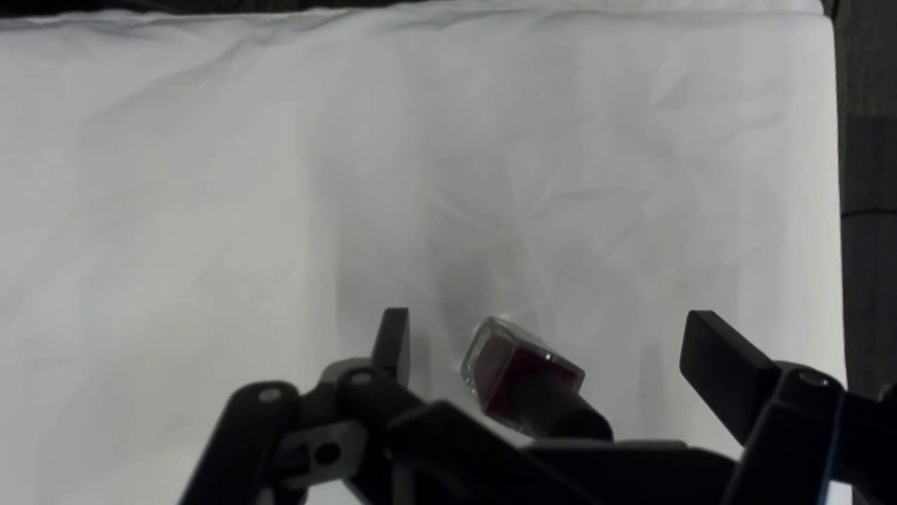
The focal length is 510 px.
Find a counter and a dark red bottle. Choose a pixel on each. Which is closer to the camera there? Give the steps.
Counter: at (209, 174), depth ≈ 18.6 cm
Dark red bottle: at (529, 378), depth ≈ 16.5 cm
Compare the depths: 16.5 < 18.6
Closer: dark red bottle
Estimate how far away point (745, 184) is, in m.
0.214
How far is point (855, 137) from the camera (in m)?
1.238
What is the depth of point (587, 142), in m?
0.204
